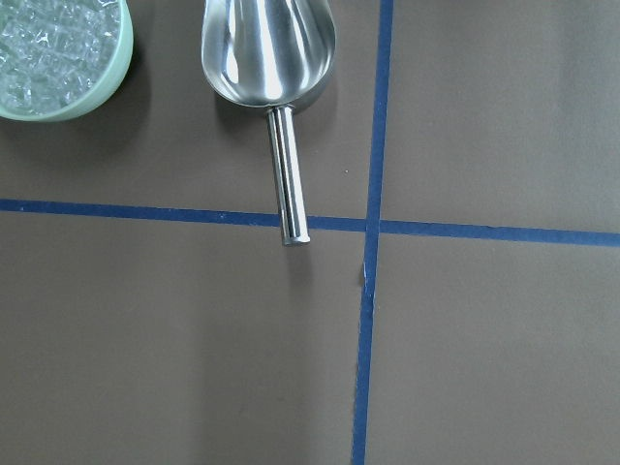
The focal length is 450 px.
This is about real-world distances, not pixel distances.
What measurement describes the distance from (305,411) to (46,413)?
0.212 meters

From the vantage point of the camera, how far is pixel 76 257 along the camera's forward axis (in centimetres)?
36.5

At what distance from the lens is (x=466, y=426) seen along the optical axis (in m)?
0.335

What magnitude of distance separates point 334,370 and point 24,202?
288 mm

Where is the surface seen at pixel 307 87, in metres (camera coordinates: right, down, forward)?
(-0.003, -0.102, 0.317)

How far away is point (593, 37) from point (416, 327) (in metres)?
0.255

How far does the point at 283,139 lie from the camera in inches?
11.94

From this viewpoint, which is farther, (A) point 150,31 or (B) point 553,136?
(A) point 150,31

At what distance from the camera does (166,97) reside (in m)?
0.361

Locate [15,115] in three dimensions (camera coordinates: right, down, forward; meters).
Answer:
(-0.211, -0.082, 0.317)

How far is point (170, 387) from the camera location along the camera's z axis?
35.6 cm

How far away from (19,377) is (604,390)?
0.457m

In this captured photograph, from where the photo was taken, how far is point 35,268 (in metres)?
0.368

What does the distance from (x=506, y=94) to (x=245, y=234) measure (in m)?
0.226

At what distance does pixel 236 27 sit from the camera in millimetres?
333

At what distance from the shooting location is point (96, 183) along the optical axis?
0.365m

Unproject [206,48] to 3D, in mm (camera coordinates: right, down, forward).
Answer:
(-75, -131, 322)

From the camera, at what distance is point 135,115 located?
363mm

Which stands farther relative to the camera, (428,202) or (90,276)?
(90,276)

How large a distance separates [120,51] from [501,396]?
370mm

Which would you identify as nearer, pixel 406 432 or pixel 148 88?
pixel 406 432
